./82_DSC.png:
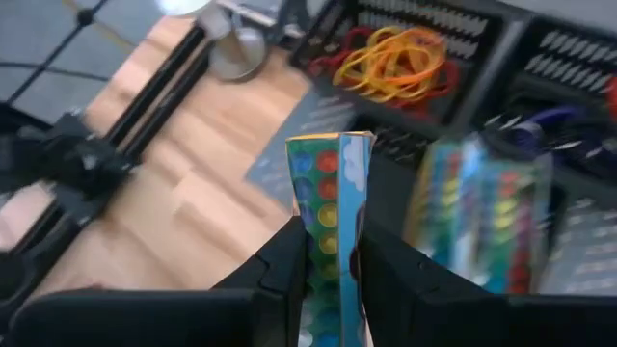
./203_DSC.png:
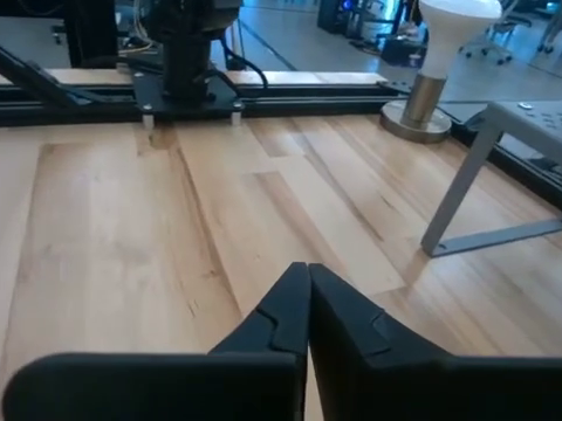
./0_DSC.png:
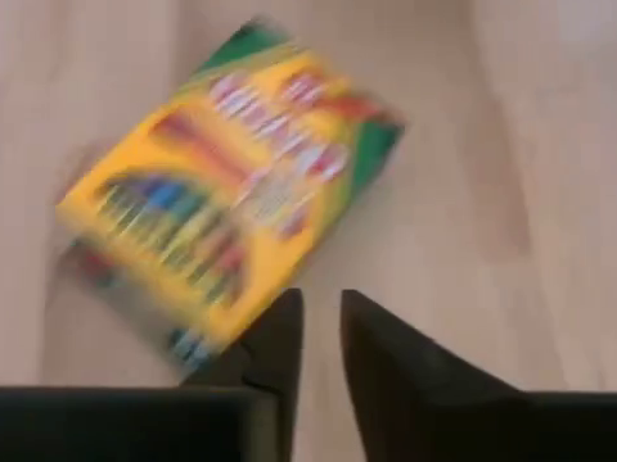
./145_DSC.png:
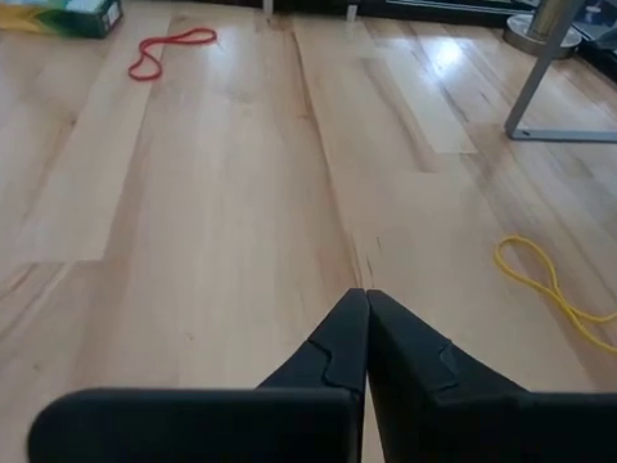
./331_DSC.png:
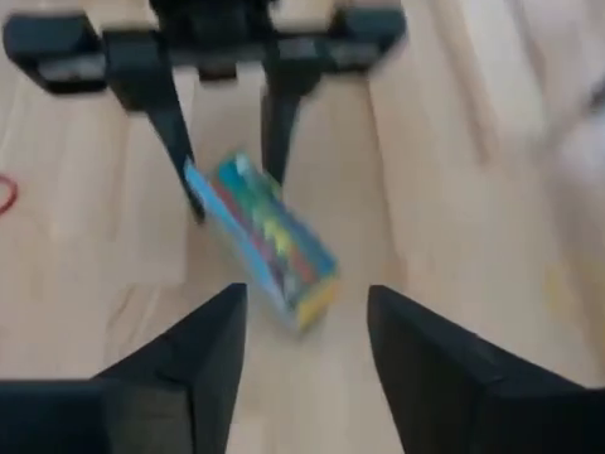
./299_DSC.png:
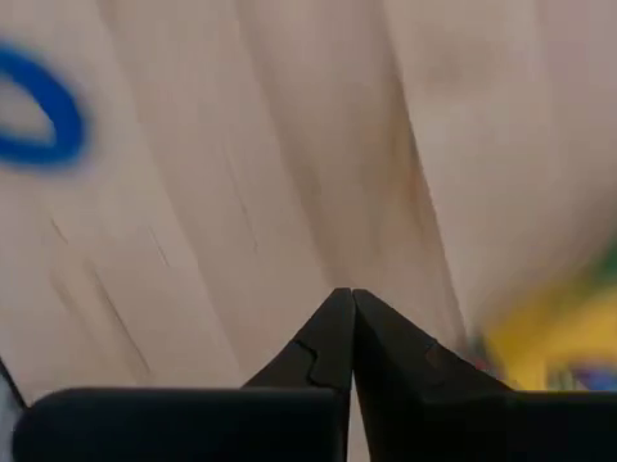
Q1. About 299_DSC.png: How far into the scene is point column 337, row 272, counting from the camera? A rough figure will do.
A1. around 16 cm

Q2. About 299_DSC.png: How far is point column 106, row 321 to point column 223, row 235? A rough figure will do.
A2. around 6 cm

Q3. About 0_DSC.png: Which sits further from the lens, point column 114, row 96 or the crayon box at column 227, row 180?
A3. point column 114, row 96

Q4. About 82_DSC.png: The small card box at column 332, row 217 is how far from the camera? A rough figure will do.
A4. around 9 cm

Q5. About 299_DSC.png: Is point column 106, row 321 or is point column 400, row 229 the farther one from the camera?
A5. point column 106, row 321

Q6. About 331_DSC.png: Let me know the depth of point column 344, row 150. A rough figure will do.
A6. around 30 cm

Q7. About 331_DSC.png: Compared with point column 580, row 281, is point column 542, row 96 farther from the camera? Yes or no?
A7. yes

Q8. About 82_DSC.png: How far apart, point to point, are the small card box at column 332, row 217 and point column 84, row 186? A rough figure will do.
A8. around 53 cm

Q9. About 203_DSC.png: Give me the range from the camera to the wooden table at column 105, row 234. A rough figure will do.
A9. around 30 cm

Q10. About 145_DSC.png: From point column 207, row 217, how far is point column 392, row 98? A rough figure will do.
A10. around 23 cm

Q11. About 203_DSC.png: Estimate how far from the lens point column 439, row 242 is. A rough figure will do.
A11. around 35 cm

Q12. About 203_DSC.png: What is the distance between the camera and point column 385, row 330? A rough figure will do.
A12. around 7 cm

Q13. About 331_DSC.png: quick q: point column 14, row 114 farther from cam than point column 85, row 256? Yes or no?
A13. yes

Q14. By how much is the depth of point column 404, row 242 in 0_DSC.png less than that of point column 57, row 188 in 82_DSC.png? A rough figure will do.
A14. 36 cm

